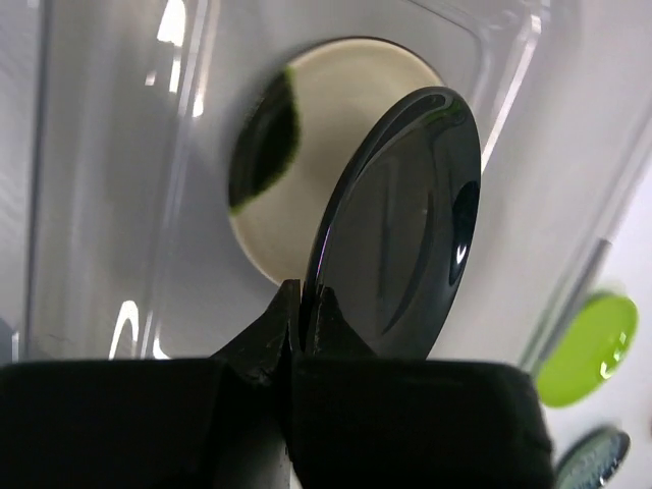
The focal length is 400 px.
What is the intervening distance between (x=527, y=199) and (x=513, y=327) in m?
0.138

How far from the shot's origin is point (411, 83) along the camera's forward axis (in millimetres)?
230

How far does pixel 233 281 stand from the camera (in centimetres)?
25.7

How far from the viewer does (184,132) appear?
0.694 ft

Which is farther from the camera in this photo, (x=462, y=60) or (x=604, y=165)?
(x=604, y=165)

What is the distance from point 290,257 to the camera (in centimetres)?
24.5

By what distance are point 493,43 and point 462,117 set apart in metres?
0.114

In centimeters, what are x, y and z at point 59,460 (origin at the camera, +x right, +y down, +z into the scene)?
(-1.9, 1.6, 2.9)

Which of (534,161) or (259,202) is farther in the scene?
(534,161)

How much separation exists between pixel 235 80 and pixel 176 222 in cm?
8.5

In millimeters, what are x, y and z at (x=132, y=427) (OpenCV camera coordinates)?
(-15, 14, 30)

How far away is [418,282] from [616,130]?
0.281 metres

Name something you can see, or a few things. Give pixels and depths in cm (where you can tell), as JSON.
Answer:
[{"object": "cream plate", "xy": [336, 122], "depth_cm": 23.1}, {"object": "glossy black plate", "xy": [408, 225], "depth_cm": 18.4}, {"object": "clear plastic bin", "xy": [509, 92]}]

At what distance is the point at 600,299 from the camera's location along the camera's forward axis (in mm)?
432

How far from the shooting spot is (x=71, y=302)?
0.729 feet

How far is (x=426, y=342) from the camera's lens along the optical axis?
0.717 feet

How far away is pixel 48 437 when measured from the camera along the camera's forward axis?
0.030m

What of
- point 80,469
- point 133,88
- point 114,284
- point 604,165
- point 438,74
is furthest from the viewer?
point 604,165
